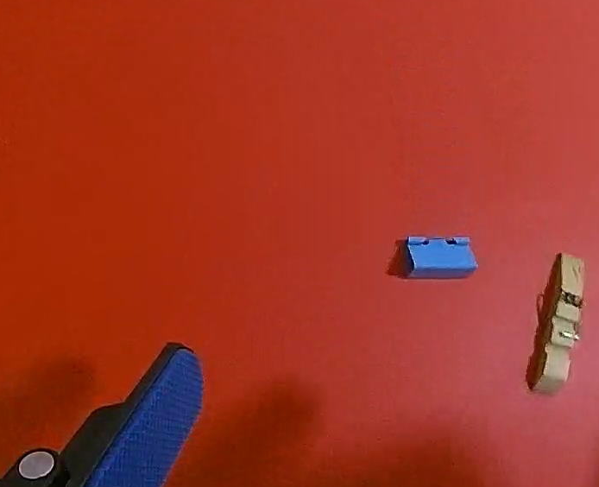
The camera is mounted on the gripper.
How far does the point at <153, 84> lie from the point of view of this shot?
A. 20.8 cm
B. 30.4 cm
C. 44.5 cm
A

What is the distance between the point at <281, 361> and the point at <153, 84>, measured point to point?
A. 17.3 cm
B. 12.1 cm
B

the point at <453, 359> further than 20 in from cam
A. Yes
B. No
B

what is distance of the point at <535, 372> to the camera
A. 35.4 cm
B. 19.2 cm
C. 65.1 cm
B

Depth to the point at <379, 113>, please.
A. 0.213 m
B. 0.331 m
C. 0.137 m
A

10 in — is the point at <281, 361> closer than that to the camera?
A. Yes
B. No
A

